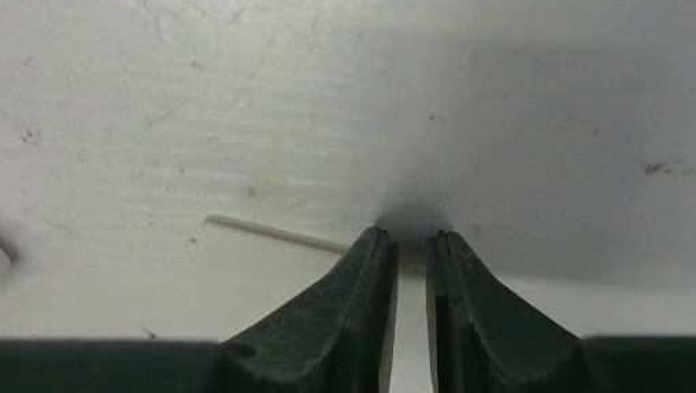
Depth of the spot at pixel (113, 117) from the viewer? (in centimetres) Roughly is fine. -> about 14 cm
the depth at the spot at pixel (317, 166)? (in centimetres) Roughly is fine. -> about 14 cm
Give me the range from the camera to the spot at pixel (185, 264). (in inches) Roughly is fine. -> about 7 in
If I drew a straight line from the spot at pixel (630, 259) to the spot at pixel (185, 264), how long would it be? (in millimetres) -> about 118 mm
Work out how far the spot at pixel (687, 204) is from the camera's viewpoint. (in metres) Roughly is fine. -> about 0.13 m
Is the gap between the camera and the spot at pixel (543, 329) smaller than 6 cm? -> no
